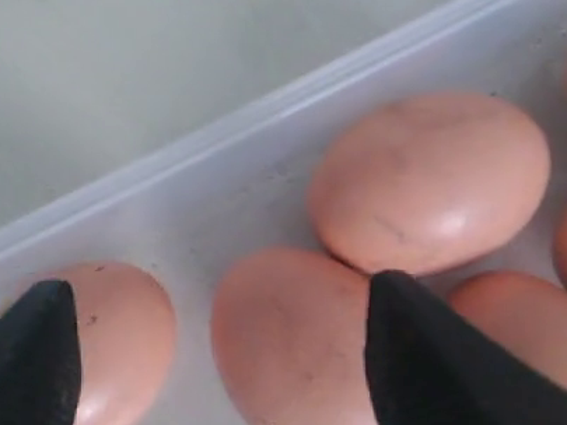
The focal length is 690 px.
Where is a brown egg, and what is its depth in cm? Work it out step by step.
Pixel: (436, 179)
Opposite edges: (314, 221), (546, 143)
Apparent size = √((546 − 314)² + (221 − 143)²) = 245 px
Physical size ≈ 5.5 cm
Distance from the camera = focal length × physical size ÷ apparent size = 690 × 5.5 ÷ 245 = 15.5 cm
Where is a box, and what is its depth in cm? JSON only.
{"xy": [219, 196], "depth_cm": 20.3}
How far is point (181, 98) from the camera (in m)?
0.210
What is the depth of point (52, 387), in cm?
10.4
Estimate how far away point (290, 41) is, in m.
0.211
